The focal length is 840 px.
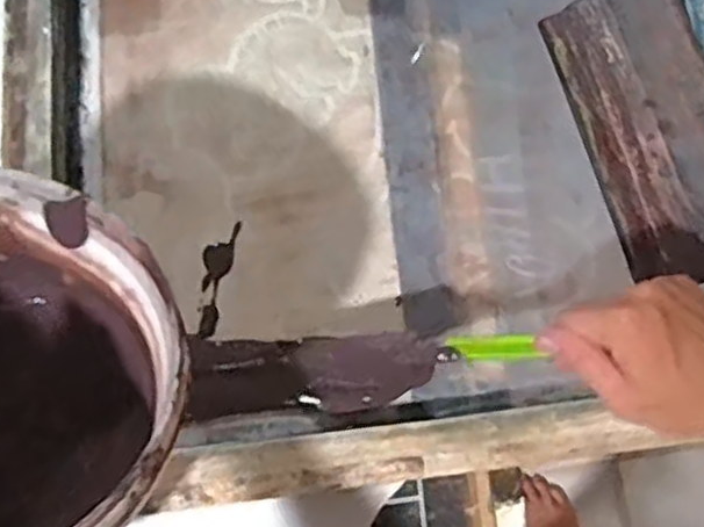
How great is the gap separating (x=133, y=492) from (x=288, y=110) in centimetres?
36.9

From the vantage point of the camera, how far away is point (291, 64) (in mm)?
674

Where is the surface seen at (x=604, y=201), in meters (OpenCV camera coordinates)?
(0.199, -0.049, 0.644)

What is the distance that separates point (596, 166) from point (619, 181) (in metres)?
0.024

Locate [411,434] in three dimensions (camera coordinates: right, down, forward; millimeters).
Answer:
(42, 115, 579)

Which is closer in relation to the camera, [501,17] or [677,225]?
[677,225]

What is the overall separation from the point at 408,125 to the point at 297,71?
100mm

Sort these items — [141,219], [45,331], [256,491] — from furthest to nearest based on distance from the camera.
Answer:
[141,219] > [256,491] > [45,331]

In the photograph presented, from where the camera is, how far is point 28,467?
47.5 cm

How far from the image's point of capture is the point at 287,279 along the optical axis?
0.638 m

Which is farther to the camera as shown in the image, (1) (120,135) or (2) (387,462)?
(1) (120,135)

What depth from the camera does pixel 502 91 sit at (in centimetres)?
66.7

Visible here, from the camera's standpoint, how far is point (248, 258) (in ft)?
2.103

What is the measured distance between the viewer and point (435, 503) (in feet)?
1.967

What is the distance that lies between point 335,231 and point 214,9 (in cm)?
21.6

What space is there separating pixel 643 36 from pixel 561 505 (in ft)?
2.832

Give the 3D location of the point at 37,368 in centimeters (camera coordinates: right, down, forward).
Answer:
(-17.0, 5.6, 48.2)

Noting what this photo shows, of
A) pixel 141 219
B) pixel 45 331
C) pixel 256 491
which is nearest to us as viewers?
pixel 45 331

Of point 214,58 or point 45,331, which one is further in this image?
point 214,58

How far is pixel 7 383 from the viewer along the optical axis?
1.578 ft

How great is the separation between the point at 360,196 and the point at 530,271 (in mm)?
142

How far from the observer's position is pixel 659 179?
61.7 cm

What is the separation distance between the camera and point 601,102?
0.647 m
